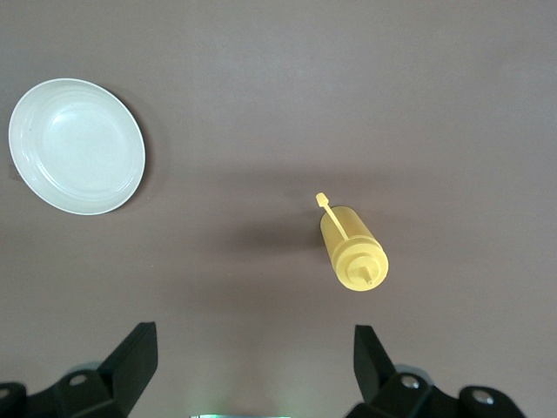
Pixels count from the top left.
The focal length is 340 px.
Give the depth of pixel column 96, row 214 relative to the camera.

54.4 centimeters

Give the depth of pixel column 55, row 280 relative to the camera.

57.7 centimeters

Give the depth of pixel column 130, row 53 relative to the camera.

47.9 centimeters

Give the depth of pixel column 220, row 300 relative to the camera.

58.5 centimeters

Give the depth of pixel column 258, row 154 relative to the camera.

51.6 centimeters

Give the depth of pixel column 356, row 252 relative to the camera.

38.5 centimeters

